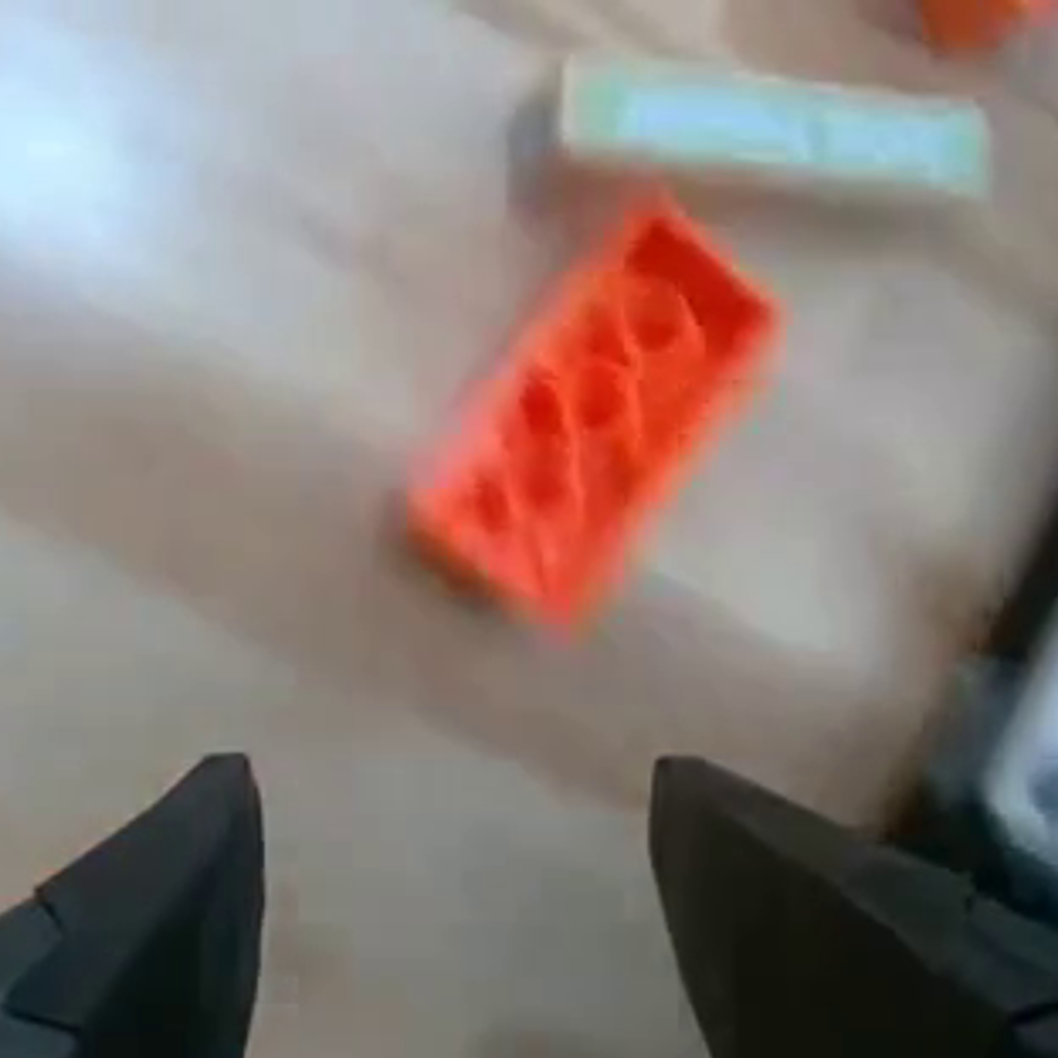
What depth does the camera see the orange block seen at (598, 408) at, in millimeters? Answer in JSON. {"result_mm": 184}
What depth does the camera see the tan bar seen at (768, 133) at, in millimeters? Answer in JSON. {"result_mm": 187}
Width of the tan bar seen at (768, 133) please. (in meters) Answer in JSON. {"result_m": 0.019}
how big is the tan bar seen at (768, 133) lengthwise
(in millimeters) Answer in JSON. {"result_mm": 78}
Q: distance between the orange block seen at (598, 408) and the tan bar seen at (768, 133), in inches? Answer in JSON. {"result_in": 2.2}
